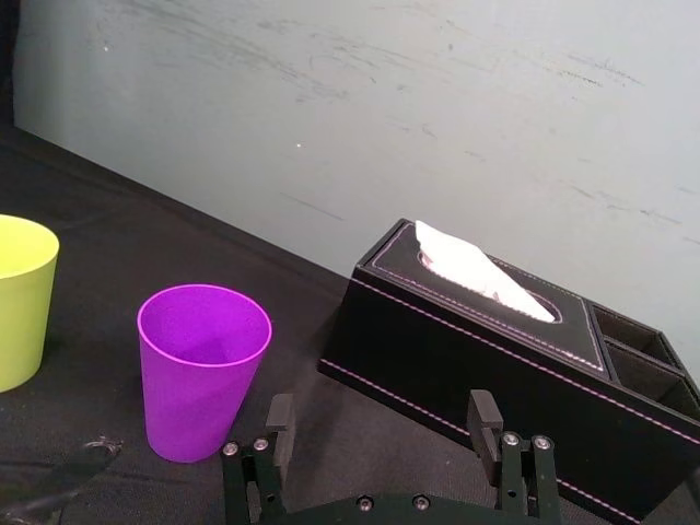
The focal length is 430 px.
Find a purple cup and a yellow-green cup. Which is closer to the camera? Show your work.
Purple cup: at (202, 368), depth ~ 18.6 cm
Yellow-green cup: at (22, 301), depth ~ 20.7 cm
Compare the depths: 18.6 < 20.7
Closer: purple cup
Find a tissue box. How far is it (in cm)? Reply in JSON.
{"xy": [492, 361], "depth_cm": 27.2}
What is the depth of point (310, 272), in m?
0.445
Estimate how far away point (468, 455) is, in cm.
30.1
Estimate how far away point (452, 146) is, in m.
0.618
